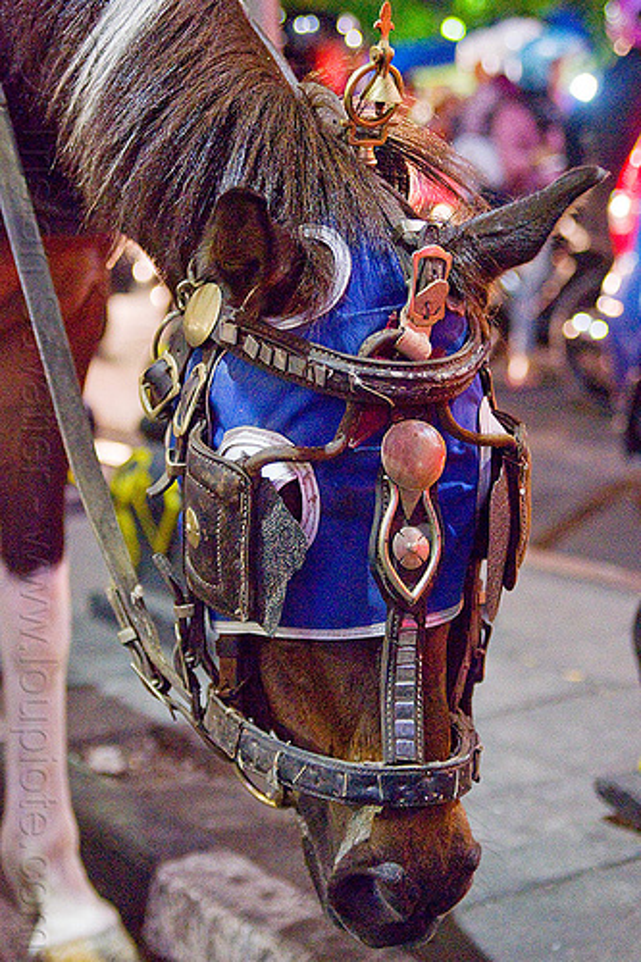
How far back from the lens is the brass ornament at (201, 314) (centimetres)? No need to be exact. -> 129 centimetres
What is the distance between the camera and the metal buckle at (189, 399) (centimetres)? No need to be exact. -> 131 centimetres
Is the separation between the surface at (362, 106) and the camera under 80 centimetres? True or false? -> false
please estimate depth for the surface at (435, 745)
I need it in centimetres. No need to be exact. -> 126 centimetres
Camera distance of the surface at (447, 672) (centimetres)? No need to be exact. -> 131 centimetres
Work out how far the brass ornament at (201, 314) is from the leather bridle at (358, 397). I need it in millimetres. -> 144 millimetres
